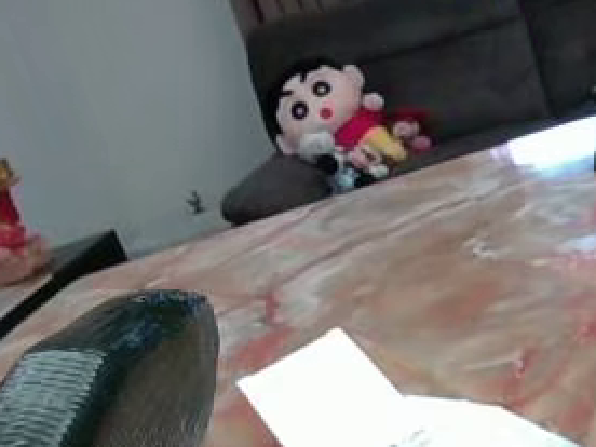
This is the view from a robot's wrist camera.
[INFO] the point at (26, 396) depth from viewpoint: 3 inches
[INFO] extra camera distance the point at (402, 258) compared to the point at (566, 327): 9 inches
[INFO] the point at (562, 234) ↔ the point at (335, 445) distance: 12 inches
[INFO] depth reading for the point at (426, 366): 20 inches
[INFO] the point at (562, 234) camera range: 24 inches
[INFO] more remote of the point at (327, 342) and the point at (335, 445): the point at (327, 342)
